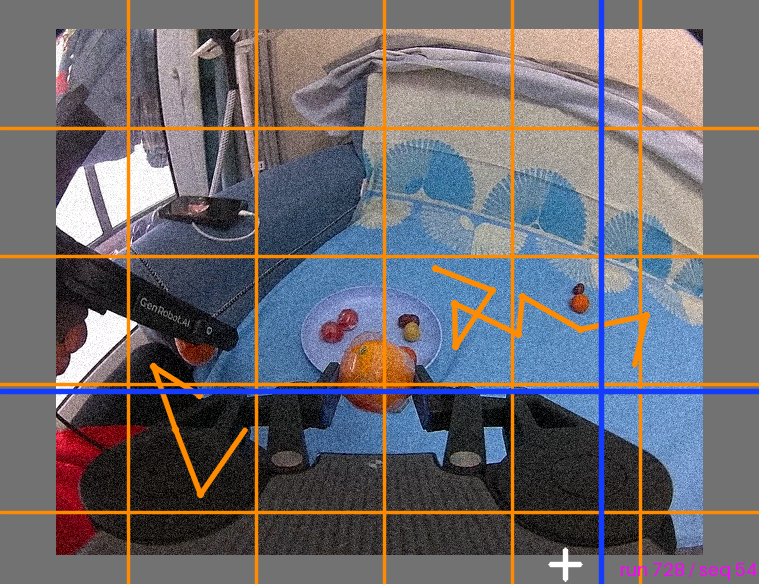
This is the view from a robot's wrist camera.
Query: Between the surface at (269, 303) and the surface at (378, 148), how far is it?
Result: approximately 504 mm
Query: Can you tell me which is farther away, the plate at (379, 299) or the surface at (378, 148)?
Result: the surface at (378, 148)
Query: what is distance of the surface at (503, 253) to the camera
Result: approximately 618 mm
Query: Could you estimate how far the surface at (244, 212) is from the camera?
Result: approximately 418 mm
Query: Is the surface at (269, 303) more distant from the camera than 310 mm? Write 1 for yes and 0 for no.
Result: 1
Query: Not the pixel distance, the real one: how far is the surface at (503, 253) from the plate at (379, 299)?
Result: approximately 317 mm
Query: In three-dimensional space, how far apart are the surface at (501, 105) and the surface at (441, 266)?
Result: approximately 425 mm
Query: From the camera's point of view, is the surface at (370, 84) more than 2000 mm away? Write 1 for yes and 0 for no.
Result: 0
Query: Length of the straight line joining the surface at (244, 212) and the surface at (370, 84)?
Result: approximately 531 mm
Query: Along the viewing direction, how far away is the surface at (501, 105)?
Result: approximately 557 mm
